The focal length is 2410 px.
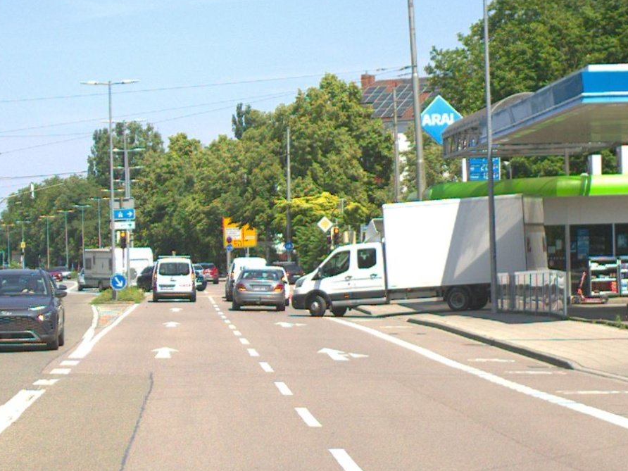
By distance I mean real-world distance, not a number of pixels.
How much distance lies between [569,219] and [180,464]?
204ft

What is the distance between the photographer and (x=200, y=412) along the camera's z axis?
24769 mm

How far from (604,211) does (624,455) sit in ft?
196

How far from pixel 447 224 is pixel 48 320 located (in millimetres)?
31120

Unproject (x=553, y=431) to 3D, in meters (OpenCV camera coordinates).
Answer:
(2.19, 1.79, 22.17)

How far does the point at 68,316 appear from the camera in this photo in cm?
4335

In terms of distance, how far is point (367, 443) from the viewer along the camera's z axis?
807 inches

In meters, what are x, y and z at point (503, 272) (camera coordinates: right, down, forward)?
(5.63, 1.09, 72.21)

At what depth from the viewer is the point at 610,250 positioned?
7901cm

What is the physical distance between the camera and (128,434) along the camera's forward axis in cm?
2162

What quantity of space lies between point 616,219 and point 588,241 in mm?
1172

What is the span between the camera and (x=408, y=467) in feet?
59.3

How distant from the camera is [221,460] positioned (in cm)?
1844

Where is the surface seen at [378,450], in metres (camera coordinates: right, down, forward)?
(0.53, 1.76, 19.76)

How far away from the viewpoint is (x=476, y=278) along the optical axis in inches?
2852

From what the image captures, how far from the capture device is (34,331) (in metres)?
43.0
